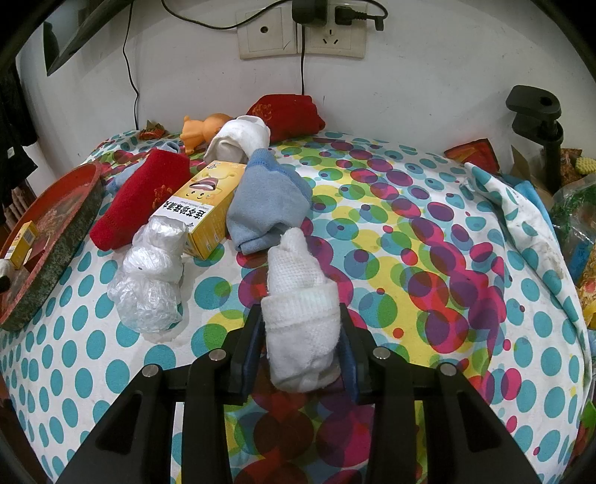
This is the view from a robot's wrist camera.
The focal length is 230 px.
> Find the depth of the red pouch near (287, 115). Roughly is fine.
around 24 cm
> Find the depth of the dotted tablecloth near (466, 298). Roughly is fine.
around 13 cm
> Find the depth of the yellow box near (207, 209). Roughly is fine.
around 15 cm
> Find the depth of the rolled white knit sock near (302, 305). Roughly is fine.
around 8 cm
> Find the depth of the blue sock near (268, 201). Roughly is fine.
around 14 cm
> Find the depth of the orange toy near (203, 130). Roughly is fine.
around 25 cm
